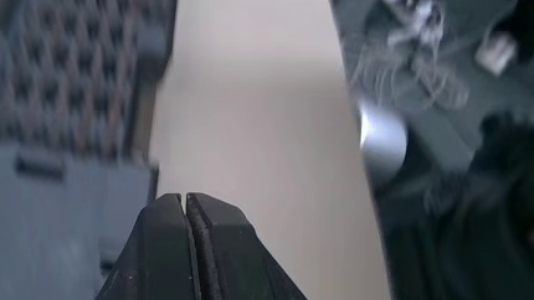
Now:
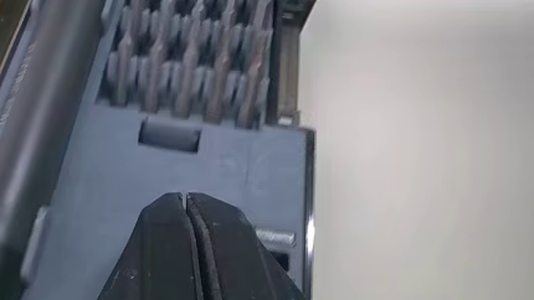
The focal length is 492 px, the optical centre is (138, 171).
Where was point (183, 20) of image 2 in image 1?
[59, 72]
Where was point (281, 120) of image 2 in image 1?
[135, 159]
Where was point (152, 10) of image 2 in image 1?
[33, 62]
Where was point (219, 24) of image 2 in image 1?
[89, 76]
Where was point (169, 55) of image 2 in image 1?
[46, 100]
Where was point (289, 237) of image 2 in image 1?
hidden
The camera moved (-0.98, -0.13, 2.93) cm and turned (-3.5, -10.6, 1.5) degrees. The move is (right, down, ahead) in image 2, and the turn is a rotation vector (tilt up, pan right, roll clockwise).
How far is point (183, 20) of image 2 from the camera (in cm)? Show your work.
Match in image 1: (59, 72)
Lens distortion: small
Without the rotation = (59, 72) rotated by (3.5, 10.6, -1.5) degrees = (147, 43)
Parallax in x = 147 - 183 = -36 px
Pixels from centre = 147 - 138 = 9 px
Depth = (focal length * move right - pixels from centre * move ahead) / parallax = (492 * (-0.98) - 9 * 2.93) / (-36) = (-482.16 - 26.37) / (-36) = -508.53 / (-36) = 14.1 cm
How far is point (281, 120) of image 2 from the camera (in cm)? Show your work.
Match in image 1: (135, 159)
Lens distortion: small
Without the rotation = (135, 159) rotated by (3.5, 10.6, -1.5) degrees = (226, 127)
Parallax in x = 226 - 281 = -55 px
Pixels from centre = 226 - 138 = 88 px
Depth = (focal length * move right - pixels from centre * move ahead) / parallax = (492 * (-0.98) - 88 * 2.93) / (-55) = (-482.16 - 257.84) / (-55) = -740 / (-55) = 13.5 cm
